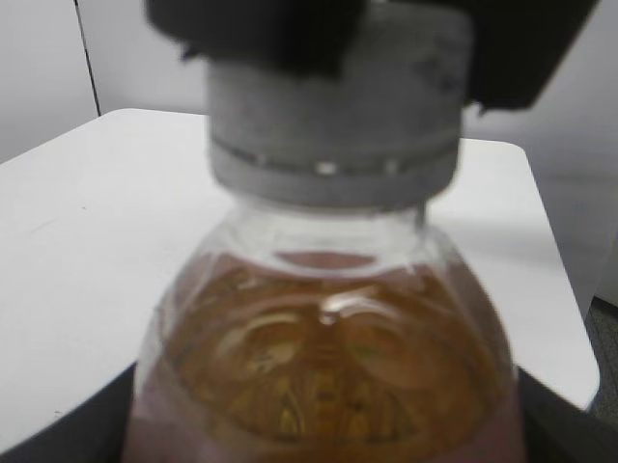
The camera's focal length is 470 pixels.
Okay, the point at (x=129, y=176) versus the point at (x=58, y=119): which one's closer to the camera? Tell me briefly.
the point at (x=129, y=176)

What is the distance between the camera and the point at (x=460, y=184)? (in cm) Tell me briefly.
Roughly 47.8 centimetres from the viewpoint.

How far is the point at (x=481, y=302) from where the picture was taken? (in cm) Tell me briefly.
Its depth is about 32.1 centimetres.

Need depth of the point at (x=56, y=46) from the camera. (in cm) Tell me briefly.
61.7 centimetres, roughly.

